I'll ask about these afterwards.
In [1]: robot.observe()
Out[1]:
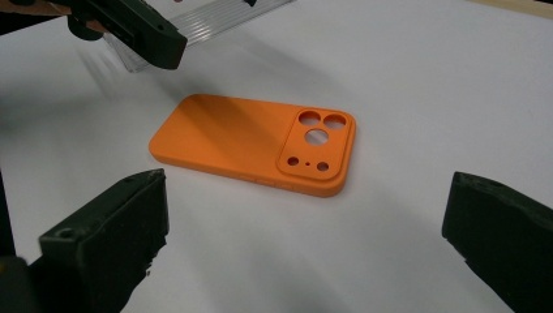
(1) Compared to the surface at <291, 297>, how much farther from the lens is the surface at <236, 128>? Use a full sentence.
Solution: The depth of the surface at <236, 128> minus the depth of the surface at <291, 297> comes out to 0.073 metres.
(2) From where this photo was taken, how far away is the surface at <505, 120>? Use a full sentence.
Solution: The depth of the surface at <505, 120> is 0.211 metres.
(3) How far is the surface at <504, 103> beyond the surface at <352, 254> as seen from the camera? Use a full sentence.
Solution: The front-to-back separation from the surface at <352, 254> back to the surface at <504, 103> is 0.062 metres.
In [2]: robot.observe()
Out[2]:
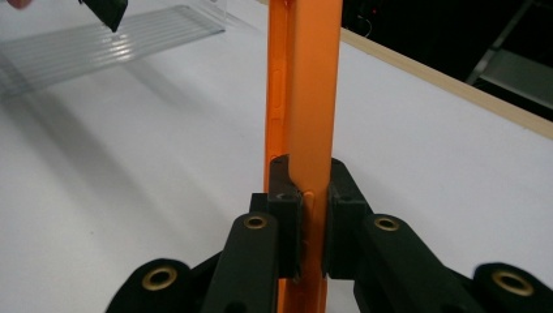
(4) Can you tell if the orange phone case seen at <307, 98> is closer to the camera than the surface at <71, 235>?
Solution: yes
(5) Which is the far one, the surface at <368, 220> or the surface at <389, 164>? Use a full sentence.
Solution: Between the surface at <368, 220> and the surface at <389, 164>, the object deeper in the scene is the surface at <389, 164>.
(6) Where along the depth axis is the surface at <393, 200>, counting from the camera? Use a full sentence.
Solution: The distance from the camera to the surface at <393, 200> is 0.215 metres.
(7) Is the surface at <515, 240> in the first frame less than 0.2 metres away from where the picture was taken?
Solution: yes
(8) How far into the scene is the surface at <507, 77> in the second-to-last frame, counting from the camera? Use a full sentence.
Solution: The surface at <507, 77> in the second-to-last frame lies at roughly 0.242 metres from the camera.
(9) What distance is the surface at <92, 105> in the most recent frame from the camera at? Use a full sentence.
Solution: The camera sees the surface at <92, 105> in the most recent frame at a depth of 0.243 metres.
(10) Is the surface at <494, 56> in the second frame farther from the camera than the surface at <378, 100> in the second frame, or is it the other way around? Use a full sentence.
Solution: Of the surface at <494, 56> in the second frame and the surface at <378, 100> in the second frame, the one farther from the camera is the surface at <494, 56> in the second frame.
